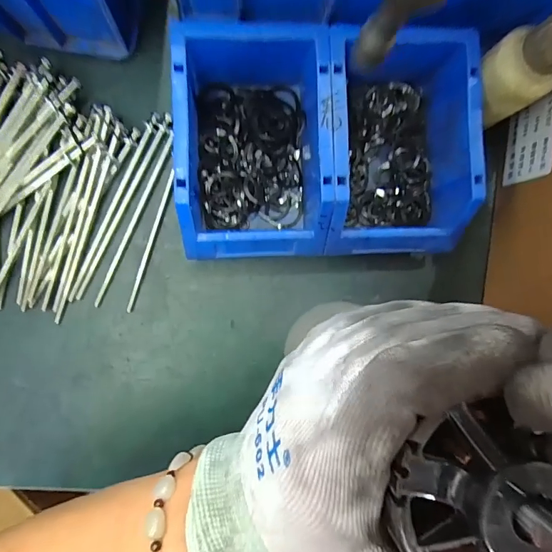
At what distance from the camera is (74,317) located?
0.340m

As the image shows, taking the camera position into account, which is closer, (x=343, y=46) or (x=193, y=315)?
(x=343, y=46)

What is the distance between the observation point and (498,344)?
4.98 inches

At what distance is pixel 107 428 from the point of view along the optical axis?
0.340m

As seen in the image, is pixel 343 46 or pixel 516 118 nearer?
pixel 343 46

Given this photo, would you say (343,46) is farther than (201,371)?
No

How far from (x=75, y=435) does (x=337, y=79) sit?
33.3 cm

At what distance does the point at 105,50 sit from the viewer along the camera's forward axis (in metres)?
0.335

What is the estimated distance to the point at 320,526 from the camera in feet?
0.449

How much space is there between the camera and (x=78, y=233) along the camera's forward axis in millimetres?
337

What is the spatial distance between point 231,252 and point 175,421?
0.480ft

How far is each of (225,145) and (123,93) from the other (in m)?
0.095

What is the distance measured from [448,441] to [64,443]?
0.315 metres

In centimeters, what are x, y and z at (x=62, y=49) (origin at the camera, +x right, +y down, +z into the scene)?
(-16.7, -17.7, 33.1)

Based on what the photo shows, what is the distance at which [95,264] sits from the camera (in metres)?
0.341

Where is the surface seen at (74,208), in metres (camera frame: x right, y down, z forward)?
(-0.160, -0.054, 0.336)

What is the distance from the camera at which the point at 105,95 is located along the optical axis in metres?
0.341

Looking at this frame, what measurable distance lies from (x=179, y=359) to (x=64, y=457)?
0.118 meters

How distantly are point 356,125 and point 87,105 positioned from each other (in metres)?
0.219

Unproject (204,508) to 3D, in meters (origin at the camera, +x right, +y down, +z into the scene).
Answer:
(-0.030, 0.096, 0.175)

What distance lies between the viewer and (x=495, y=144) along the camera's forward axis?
1.220 feet
